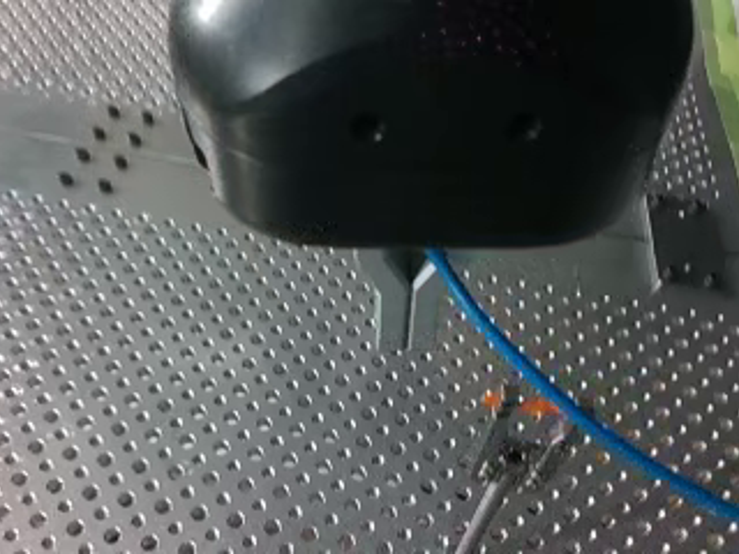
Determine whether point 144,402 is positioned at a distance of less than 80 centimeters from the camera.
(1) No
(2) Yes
2
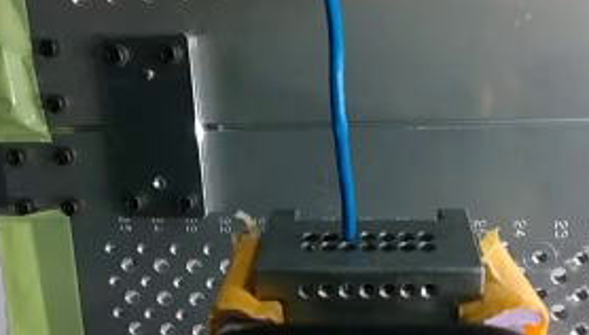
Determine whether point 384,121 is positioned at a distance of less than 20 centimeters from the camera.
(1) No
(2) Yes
1
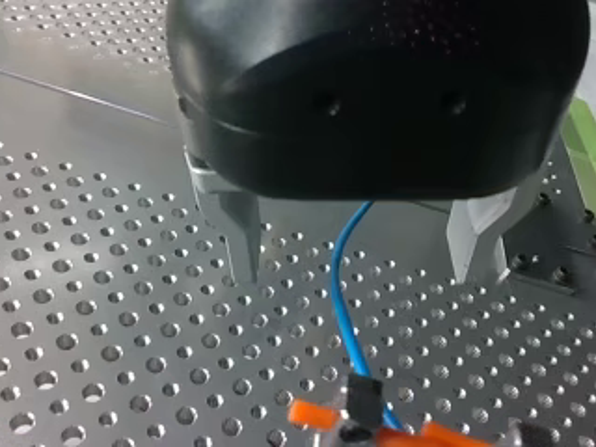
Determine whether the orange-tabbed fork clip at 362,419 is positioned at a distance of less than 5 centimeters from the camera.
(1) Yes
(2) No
2
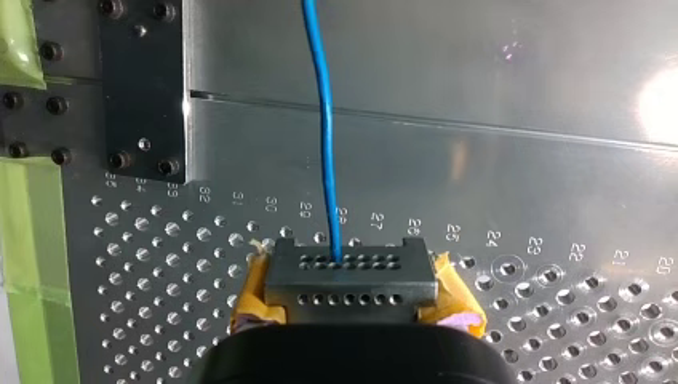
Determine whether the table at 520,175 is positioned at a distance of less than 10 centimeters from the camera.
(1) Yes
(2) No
2
